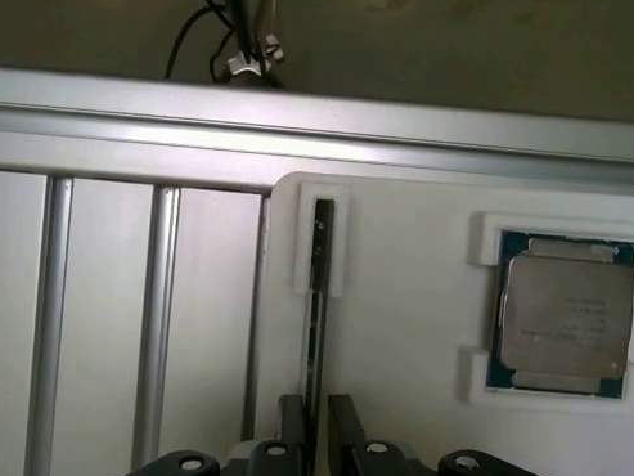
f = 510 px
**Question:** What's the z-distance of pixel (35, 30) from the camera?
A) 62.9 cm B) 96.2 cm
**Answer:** B) 96.2 cm

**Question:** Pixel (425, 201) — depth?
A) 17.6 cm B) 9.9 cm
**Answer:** A) 17.6 cm

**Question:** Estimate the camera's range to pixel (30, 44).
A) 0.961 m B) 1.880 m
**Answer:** A) 0.961 m

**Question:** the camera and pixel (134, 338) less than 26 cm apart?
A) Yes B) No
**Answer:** A) Yes

